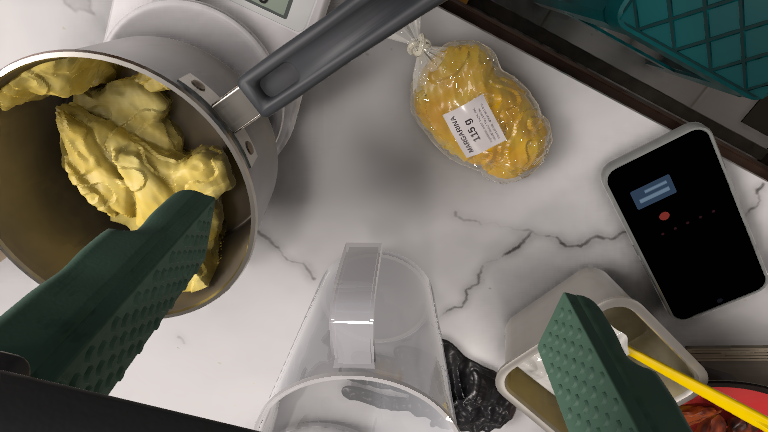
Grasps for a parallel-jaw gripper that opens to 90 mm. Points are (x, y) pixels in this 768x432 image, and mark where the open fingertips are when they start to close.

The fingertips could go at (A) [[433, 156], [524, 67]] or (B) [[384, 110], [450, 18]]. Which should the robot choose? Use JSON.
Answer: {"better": "A", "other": "slips"}

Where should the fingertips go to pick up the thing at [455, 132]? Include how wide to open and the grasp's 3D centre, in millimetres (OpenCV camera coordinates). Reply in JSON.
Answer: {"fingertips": [[436, 158], [528, 71]], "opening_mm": 88, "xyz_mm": [68, -70, 387]}

